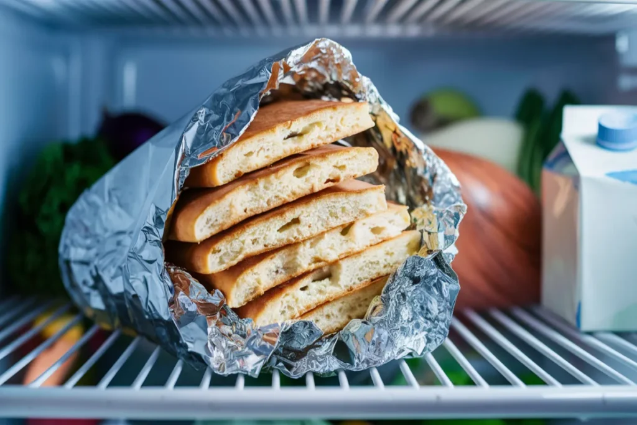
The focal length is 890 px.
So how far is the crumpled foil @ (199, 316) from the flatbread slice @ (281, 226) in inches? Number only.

3.3

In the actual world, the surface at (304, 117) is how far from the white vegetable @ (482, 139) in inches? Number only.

10.9

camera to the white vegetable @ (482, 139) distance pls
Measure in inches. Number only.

32.6

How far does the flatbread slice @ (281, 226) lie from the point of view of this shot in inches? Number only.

24.0

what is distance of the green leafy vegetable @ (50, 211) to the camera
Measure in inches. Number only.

28.8

